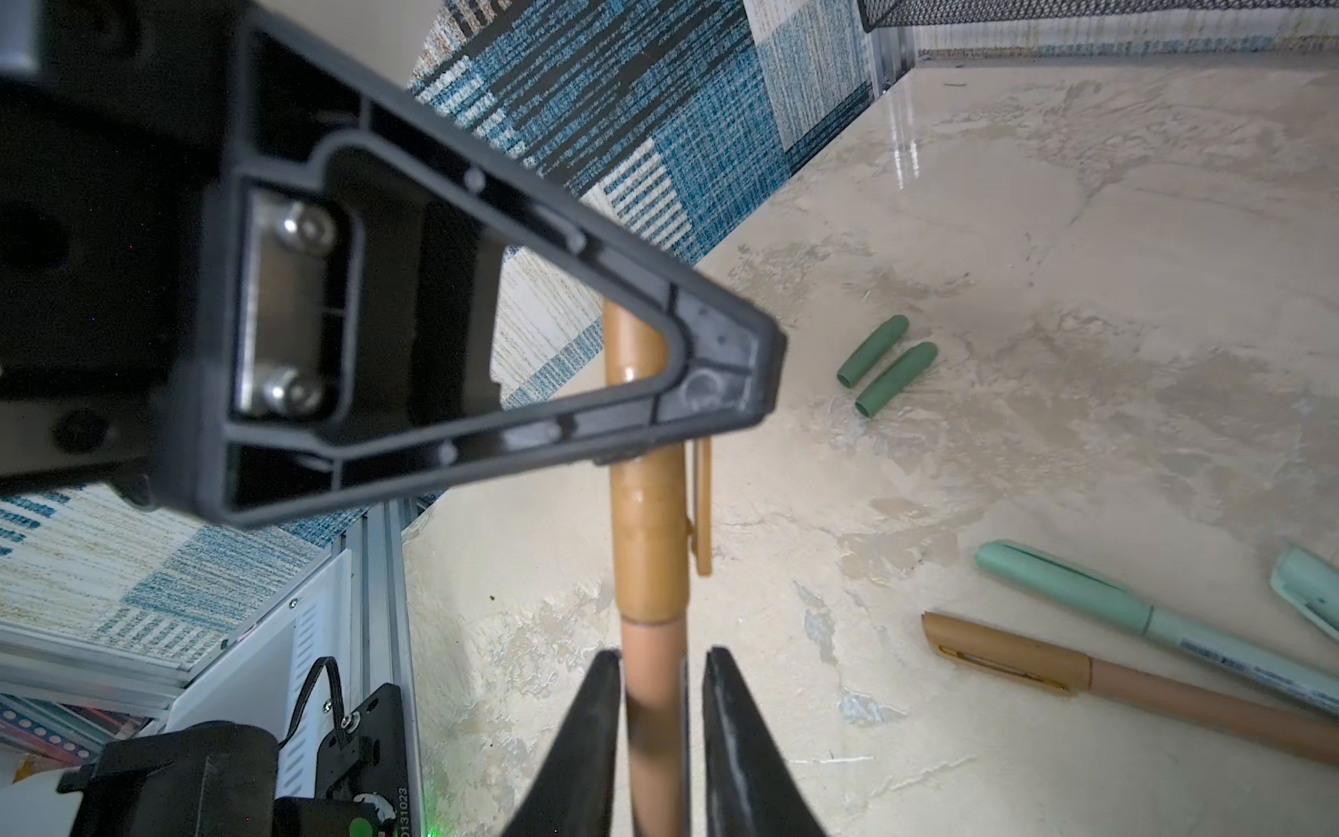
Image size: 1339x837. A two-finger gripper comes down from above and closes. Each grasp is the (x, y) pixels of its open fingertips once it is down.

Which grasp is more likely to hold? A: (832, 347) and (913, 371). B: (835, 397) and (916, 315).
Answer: B

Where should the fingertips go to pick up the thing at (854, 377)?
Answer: [[833, 396], [912, 314]]

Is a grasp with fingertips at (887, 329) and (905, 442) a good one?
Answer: No

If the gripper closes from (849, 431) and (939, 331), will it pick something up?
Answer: Yes

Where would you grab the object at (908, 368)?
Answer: [[852, 433], [937, 330]]

